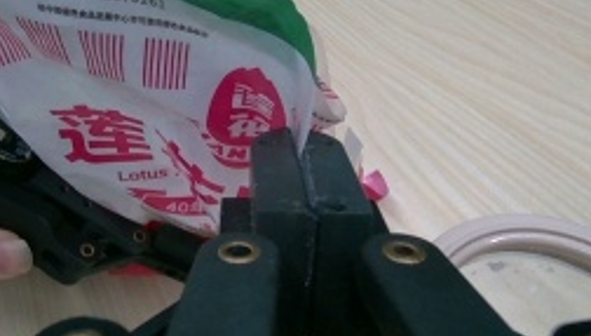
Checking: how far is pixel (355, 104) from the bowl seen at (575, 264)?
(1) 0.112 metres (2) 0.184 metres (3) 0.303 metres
(2) 0.184 metres
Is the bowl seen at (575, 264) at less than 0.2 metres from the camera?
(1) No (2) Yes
(2) Yes
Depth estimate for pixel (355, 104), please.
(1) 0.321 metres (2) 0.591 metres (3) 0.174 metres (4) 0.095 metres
(1) 0.321 metres
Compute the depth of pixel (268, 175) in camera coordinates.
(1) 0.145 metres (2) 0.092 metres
(2) 0.092 metres
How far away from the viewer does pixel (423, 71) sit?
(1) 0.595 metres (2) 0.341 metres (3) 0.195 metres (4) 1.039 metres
(2) 0.341 metres
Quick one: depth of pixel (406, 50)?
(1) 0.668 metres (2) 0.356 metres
(2) 0.356 metres
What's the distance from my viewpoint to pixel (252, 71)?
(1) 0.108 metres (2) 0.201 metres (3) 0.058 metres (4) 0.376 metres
(1) 0.108 metres
